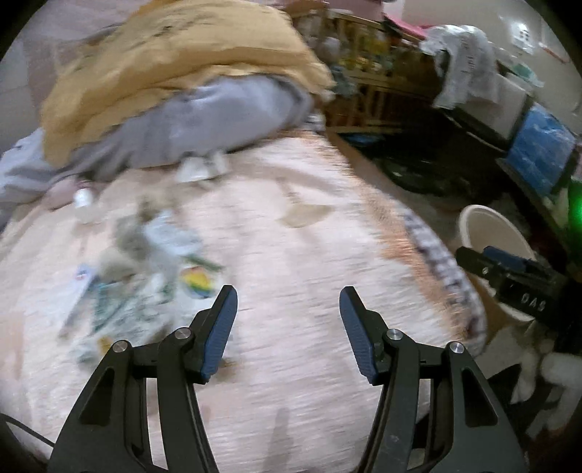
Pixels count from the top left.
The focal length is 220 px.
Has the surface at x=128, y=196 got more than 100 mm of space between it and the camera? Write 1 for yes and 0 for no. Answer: 1
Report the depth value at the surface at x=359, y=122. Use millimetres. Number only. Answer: 1021
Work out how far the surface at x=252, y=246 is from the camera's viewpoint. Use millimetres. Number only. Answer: 271
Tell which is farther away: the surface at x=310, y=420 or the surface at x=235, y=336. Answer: surface at x=235, y=336
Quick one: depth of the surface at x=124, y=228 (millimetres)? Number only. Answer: 231
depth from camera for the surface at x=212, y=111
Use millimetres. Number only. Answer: 288
